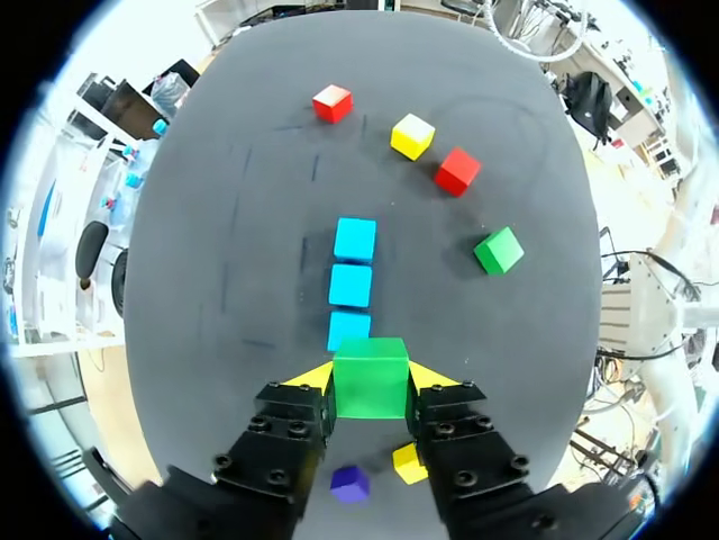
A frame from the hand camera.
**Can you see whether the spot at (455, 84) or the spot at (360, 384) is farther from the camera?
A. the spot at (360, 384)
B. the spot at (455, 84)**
B.

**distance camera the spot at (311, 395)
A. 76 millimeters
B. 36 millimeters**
A.

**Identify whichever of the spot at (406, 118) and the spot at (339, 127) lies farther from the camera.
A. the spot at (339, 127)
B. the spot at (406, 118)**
A.

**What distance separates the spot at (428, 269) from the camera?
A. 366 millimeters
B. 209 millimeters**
B.

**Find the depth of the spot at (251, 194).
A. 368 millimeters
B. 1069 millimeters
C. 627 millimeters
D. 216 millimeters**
D.

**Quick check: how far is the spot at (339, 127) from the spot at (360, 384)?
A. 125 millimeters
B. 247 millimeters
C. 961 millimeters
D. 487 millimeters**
B.

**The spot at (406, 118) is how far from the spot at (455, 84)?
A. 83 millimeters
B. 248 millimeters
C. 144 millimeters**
C.

